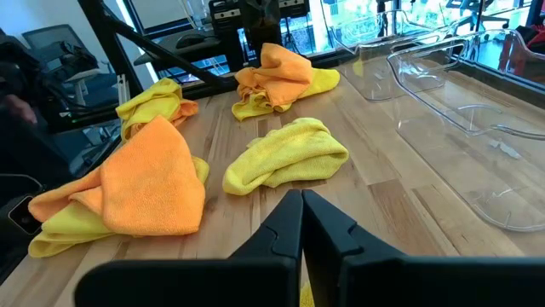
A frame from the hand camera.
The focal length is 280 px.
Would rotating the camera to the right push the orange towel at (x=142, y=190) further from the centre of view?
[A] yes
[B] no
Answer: A
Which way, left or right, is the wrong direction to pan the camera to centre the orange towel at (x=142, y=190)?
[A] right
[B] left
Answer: A
